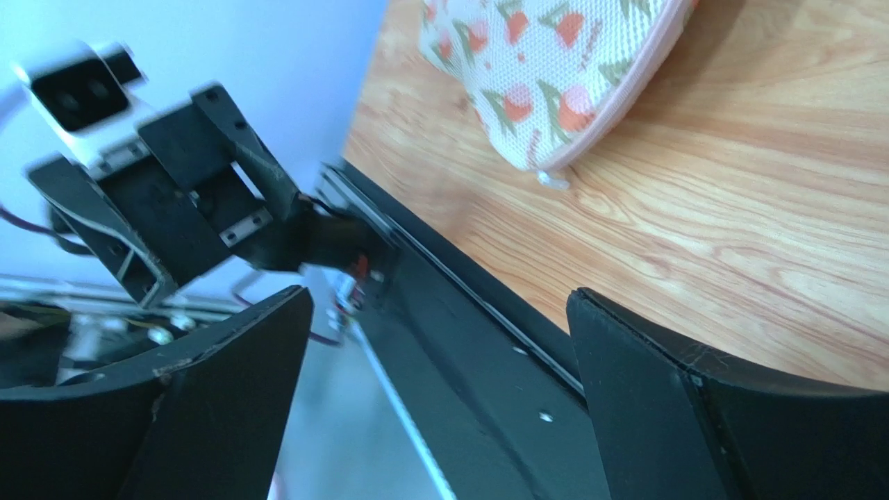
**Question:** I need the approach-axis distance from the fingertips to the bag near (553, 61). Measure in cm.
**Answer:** Still 15 centimetres.

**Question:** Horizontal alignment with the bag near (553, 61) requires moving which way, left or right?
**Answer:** Right, as far as I can tell.

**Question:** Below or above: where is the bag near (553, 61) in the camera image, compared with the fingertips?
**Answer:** The bag near (553, 61) appears above the fingertips in the camera image.

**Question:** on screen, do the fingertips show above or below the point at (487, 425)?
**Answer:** The fingertips appear above the point at (487, 425) in the image.

